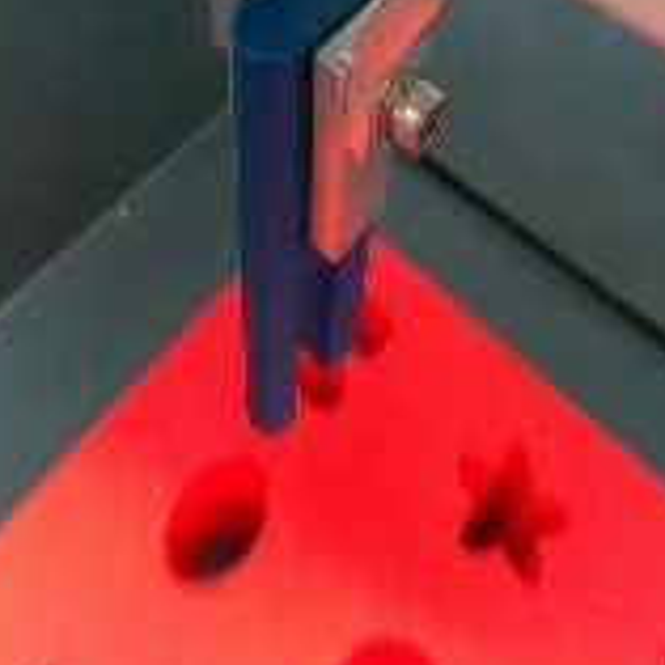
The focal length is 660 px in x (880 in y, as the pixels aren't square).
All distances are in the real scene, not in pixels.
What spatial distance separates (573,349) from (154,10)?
0.771ft

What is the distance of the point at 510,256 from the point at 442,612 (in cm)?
17.5

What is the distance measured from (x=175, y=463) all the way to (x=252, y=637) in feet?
0.164

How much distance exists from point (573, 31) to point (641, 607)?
0.680 feet

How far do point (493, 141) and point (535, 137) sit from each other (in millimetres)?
21

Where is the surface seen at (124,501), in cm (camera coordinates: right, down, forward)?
(-6.7, 4.1, 20.8)

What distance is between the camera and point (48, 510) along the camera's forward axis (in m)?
0.204

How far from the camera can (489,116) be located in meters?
0.344

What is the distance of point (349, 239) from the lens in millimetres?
140

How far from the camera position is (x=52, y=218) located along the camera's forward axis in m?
0.305

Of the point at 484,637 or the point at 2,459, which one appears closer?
the point at 484,637

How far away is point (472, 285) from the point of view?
1.082 ft

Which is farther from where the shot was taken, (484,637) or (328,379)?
(328,379)

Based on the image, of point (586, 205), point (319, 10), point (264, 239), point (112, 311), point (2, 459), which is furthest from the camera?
point (586, 205)

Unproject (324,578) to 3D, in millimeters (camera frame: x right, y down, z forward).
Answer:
(-3, 56, 204)

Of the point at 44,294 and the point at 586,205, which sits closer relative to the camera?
the point at 44,294

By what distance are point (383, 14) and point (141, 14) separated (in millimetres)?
238

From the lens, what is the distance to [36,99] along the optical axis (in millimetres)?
281

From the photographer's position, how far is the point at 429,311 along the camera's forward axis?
0.257 metres

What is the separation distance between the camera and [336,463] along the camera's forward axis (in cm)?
22.2

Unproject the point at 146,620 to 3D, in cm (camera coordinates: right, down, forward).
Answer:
(-5.5, 6.4, 19.2)

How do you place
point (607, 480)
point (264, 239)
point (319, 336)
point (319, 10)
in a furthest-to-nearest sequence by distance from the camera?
point (607, 480) > point (319, 336) > point (264, 239) > point (319, 10)

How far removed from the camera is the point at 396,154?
0.369 metres
